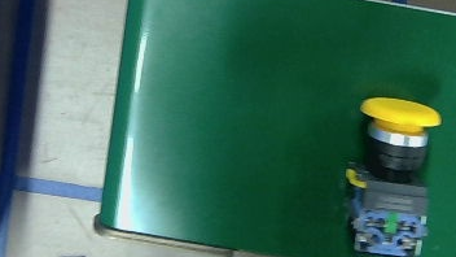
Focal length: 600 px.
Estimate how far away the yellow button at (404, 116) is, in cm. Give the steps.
True span ≈ 4.1 cm
Edges: (361, 110), (441, 122)
Span in pixels = √((441 − 361)² + (122 − 110)²) = 81 px
Distance = focal length × true span / span in pixels = 600 × 4.1 / 81 = 30.4 cm
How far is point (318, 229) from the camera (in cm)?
33.6
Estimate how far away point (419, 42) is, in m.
0.325
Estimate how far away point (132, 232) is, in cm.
33.7
